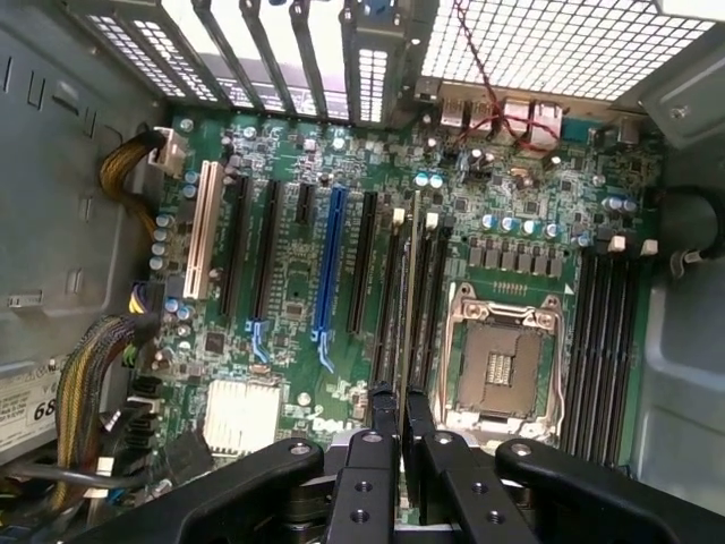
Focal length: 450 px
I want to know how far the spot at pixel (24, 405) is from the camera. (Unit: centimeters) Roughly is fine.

I'd say 21 centimeters.

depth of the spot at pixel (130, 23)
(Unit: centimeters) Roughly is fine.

It's roughly 20 centimeters from the lens.

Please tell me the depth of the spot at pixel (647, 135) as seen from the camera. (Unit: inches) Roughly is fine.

11 inches from the camera.

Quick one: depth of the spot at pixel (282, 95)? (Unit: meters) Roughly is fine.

0.26 meters from the camera.

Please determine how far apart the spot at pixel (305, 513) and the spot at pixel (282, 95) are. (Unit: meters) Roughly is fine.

Just about 0.23 meters.

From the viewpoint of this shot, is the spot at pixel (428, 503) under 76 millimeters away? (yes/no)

No

